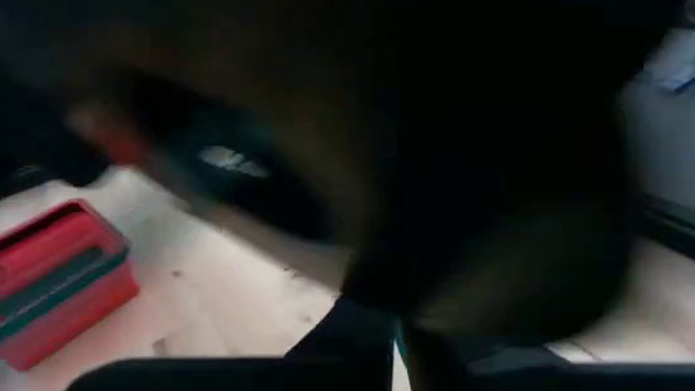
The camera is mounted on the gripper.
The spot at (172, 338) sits 0.31 m from the camera.
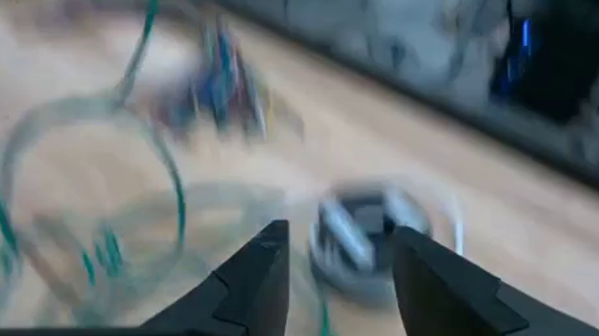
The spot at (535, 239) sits 0.31 m from the camera.
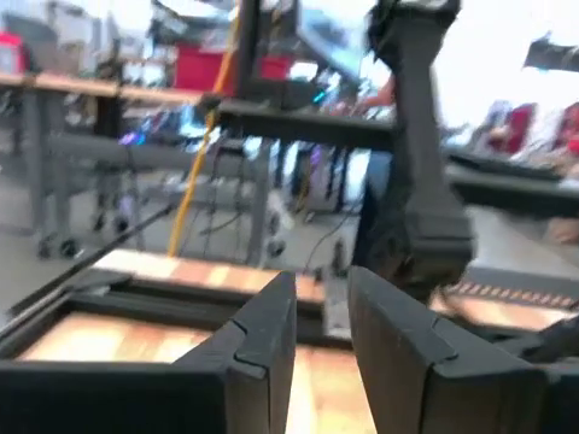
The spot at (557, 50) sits 4.59 m from the camera.
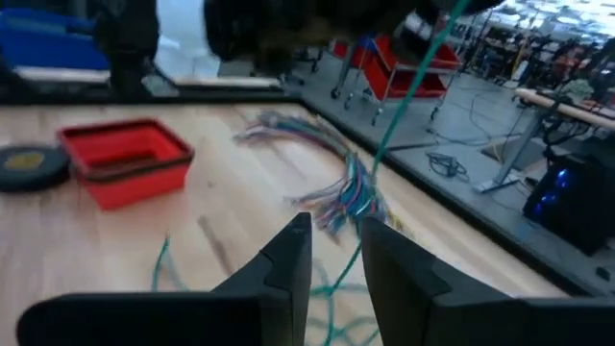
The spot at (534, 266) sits 0.40 m from the camera.
